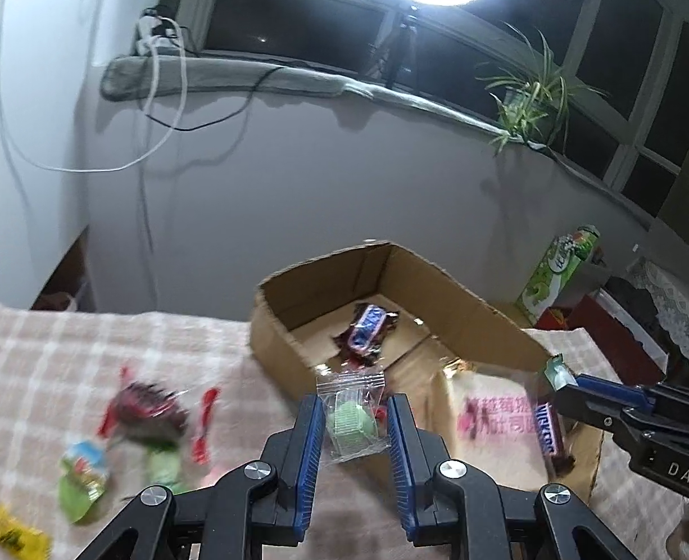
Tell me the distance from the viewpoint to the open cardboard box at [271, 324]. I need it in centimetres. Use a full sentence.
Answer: The estimated depth of the open cardboard box at [271, 324] from the camera is 20.9 cm.
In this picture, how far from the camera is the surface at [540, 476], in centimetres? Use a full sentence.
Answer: From the lens, the surface at [540, 476] is about 17.8 cm away.
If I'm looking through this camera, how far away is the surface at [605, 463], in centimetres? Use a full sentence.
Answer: The photo places the surface at [605, 463] at a depth of 23.8 cm.
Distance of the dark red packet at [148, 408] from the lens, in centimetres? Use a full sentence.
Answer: The distance from the camera to the dark red packet at [148, 408] is 16.6 cm.
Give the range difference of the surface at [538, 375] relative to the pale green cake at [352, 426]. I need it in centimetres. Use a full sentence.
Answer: Relative to the pale green cake at [352, 426], the surface at [538, 375] is further back by 14.2 cm.
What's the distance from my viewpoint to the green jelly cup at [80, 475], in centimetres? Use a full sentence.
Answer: In this image, the depth of the green jelly cup at [80, 475] is roughly 12.9 cm.
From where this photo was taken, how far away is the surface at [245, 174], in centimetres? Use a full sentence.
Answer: Looking through the camera, the surface at [245, 174] is about 59.1 cm away.
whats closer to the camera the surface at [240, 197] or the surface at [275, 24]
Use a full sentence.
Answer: Checking the surface at [240, 197] against the surface at [275, 24], the one with less depth is the surface at [240, 197].
